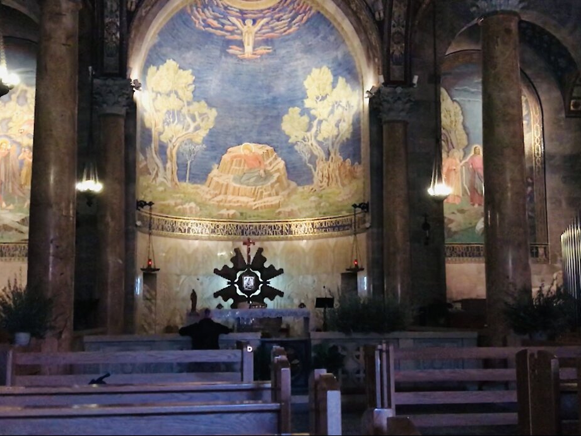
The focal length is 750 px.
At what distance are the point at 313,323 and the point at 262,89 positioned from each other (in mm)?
8086

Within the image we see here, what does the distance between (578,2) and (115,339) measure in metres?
13.2

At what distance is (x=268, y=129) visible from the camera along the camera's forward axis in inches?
877

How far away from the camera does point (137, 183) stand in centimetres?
1875

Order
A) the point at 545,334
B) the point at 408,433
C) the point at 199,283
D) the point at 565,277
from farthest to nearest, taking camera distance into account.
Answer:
the point at 199,283
the point at 565,277
the point at 545,334
the point at 408,433

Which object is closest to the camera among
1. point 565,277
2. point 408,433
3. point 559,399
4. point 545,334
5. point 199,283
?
point 408,433

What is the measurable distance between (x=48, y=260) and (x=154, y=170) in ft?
34.0

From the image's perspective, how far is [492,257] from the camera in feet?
37.4

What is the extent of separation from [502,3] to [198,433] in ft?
33.8

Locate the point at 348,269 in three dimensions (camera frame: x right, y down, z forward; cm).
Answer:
(151, 134, 1938)

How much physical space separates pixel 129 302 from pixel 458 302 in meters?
8.54

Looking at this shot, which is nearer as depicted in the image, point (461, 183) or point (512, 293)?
point (512, 293)

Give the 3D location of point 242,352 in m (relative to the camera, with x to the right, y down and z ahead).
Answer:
(-0.45, 1.25, 6.92)

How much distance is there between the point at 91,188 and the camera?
640 inches

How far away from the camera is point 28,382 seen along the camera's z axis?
22.8ft

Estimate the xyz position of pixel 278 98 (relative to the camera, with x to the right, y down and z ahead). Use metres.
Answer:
(-0.36, -3.56, 22.25)

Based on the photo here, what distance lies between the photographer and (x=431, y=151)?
59.2 ft

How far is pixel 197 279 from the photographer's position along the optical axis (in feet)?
68.5

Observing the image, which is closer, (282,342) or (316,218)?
(282,342)

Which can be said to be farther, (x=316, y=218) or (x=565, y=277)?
(x=316, y=218)

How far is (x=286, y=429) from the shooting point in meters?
3.53

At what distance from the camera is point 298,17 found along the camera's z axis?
21192 millimetres

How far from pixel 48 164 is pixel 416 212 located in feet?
31.9
